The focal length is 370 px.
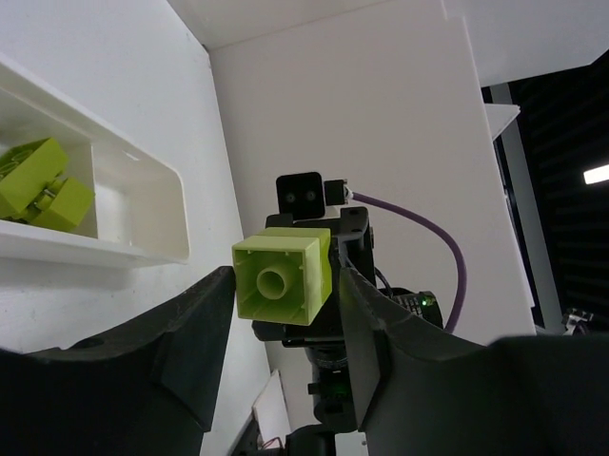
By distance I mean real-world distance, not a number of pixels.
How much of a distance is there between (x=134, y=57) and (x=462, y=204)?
25.16 inches

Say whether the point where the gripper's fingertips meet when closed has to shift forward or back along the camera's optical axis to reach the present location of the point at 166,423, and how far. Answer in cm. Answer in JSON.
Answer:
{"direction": "back", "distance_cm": 7.6}

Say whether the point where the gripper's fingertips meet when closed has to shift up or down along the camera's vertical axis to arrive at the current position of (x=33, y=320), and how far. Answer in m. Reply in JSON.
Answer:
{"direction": "down", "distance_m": 0.043}

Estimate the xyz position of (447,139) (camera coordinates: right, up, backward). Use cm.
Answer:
(29.4, 19.6, -77.1)

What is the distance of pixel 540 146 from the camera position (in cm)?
358.3

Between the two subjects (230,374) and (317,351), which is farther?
(230,374)

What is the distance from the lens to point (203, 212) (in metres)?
0.579

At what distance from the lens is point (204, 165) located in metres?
0.627

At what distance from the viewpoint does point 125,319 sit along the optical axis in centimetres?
34.1

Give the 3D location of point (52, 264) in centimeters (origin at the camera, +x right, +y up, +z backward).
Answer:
(-18.7, -2.3, -27.2)

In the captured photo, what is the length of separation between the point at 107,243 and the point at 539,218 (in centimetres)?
439.7

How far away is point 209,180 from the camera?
25.17 inches

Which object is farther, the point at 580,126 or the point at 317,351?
the point at 580,126

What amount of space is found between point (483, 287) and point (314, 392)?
54.5 cm

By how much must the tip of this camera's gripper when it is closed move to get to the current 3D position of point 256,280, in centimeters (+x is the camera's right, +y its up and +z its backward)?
(-1.5, -0.4, -0.6)

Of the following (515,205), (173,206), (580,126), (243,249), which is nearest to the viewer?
(243,249)

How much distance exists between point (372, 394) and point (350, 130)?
756mm

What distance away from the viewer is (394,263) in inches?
30.59

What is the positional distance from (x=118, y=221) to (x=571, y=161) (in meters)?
3.814

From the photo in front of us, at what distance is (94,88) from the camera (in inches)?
14.39

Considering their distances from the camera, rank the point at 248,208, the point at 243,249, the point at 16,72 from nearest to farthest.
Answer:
the point at 243,249, the point at 16,72, the point at 248,208

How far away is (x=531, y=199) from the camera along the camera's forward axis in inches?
151.47

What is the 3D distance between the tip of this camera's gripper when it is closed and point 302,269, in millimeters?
6

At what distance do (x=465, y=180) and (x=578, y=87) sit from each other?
3078 mm

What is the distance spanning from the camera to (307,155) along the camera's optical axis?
803 mm

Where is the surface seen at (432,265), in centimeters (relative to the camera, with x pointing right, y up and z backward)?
(26.1, -6.7, -76.8)

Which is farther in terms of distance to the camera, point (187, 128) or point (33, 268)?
point (187, 128)
